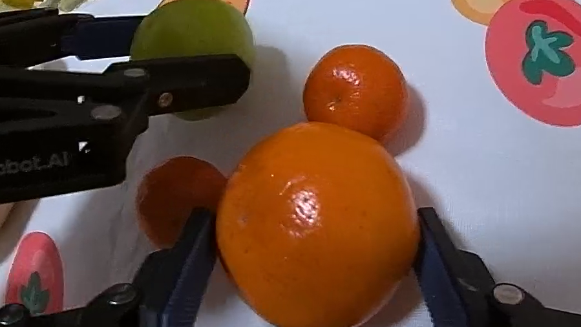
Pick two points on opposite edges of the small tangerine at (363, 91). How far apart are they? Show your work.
Real span ≈ 3.6 cm
Endpoints: (309, 74), (409, 106)
Span in pixels = √((409 - 309)² + (106 - 74)²) = 105 px
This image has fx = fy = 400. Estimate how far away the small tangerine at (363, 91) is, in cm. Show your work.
Depth = focal length × real span / span in pixels = 400 × 3.6 / 105 = 13.7 cm
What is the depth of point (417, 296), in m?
0.117
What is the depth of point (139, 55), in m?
0.147
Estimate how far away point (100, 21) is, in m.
0.155
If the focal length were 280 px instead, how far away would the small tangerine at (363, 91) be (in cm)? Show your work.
Depth = focal length × real span / span in pixels = 280 × 3.6 / 105 = 9.6 cm
